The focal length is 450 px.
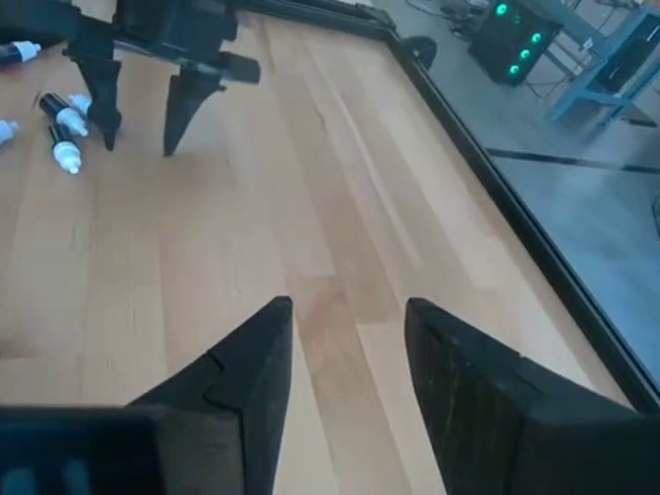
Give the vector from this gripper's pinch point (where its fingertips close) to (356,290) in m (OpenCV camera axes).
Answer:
(0.016, 0.017, 0.261)

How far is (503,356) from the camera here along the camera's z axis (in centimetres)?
7.5

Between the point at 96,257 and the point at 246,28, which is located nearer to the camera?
the point at 96,257

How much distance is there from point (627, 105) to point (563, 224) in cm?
179.7

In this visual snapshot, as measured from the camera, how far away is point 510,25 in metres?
3.206

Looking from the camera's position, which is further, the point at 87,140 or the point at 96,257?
the point at 87,140

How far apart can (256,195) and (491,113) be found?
2912 millimetres

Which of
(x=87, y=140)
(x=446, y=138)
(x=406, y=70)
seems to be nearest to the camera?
(x=87, y=140)

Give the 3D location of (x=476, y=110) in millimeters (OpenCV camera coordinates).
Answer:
(935, -877, 2890)

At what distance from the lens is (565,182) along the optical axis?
269.7 cm

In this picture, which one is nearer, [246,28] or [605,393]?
[605,393]

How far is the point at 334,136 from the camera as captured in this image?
0.510 meters

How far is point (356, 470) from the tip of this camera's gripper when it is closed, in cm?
20.4

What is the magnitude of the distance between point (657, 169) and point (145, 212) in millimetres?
3898

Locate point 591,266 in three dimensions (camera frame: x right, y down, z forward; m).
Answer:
(1.269, 0.090, 2.208)

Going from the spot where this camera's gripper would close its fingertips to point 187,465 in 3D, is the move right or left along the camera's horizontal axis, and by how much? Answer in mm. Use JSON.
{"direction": "left", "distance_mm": 17}

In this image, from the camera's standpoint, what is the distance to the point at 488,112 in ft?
9.698

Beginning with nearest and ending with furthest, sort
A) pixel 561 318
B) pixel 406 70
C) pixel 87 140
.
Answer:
pixel 87 140 < pixel 561 318 < pixel 406 70

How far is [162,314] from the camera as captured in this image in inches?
11.54

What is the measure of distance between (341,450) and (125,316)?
0.163 metres

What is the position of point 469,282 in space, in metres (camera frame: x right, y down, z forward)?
(0.132, 0.033, 0.430)

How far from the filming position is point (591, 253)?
228.4cm

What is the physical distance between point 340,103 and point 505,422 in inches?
21.30

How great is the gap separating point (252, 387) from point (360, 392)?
263 millimetres

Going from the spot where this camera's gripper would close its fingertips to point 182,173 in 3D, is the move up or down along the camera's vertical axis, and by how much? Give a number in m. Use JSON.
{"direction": "up", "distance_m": 0.083}

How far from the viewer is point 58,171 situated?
33.7 cm

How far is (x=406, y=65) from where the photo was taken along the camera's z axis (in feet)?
2.329
